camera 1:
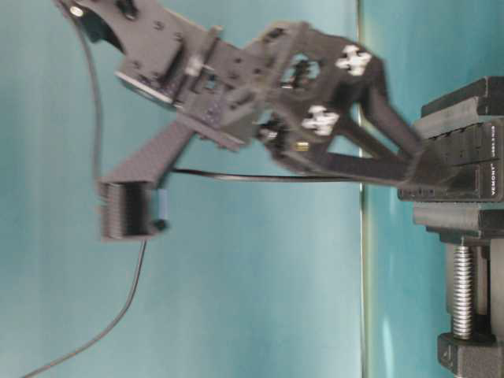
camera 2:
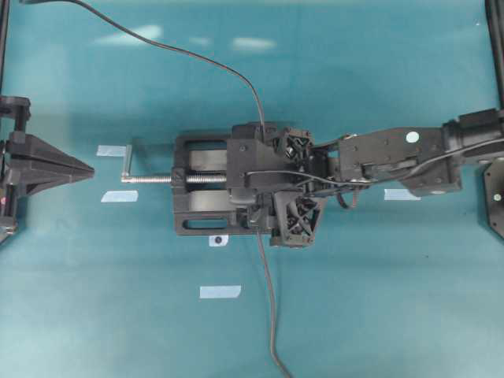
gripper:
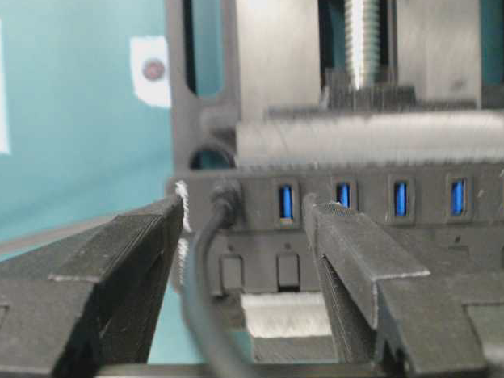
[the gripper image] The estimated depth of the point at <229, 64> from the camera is 23.3 cm.
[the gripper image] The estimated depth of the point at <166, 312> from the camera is 25.0 cm.
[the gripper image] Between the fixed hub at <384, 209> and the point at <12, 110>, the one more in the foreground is the fixed hub at <384, 209>.
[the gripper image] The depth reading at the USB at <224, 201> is 18.4 cm.
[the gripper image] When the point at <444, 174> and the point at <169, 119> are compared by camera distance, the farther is the point at <169, 119>.
